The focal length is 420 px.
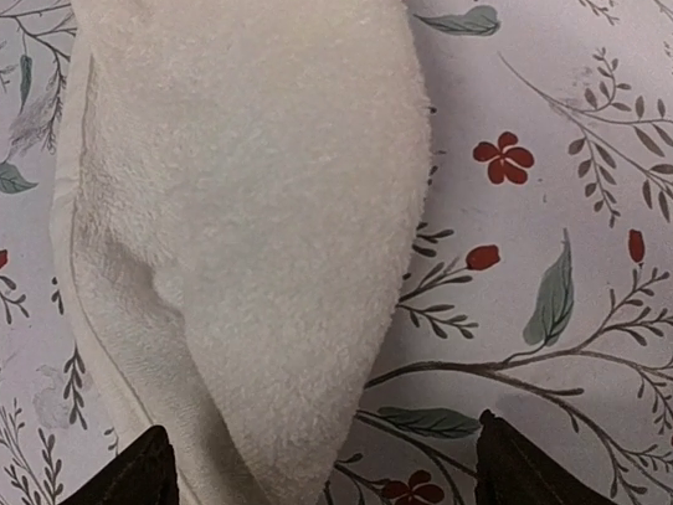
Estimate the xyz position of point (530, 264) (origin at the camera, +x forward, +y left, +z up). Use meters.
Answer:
(0.106, -0.052, -0.004)

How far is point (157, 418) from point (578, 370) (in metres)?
0.119

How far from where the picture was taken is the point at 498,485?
0.076 m

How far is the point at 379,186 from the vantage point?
0.091 metres

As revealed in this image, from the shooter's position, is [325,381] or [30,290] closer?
[325,381]

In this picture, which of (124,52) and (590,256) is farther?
(124,52)

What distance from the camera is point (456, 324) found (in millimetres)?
106

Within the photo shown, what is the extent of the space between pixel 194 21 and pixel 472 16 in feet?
0.318

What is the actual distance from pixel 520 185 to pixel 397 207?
4.5 centimetres

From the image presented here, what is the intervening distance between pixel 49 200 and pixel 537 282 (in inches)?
6.33

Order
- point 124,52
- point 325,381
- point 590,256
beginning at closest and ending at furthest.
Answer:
point 325,381 < point 590,256 < point 124,52

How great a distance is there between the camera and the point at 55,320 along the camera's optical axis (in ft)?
0.391

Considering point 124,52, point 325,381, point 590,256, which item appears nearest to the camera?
point 325,381

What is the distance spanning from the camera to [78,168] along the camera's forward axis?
0.127 metres

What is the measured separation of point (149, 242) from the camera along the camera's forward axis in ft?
0.391

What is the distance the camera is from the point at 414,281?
0.358 feet

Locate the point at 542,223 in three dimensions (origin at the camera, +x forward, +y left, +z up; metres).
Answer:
(0.107, -0.057, 0.007)

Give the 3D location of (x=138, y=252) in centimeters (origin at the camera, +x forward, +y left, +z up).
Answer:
(11.9, 6.0, 0.0)

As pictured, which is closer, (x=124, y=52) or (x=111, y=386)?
(x=111, y=386)

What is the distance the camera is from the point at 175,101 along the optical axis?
0.413 feet

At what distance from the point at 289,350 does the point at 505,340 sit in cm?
5.8

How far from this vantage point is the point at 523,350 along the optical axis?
4.04 inches

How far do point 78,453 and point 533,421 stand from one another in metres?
0.139
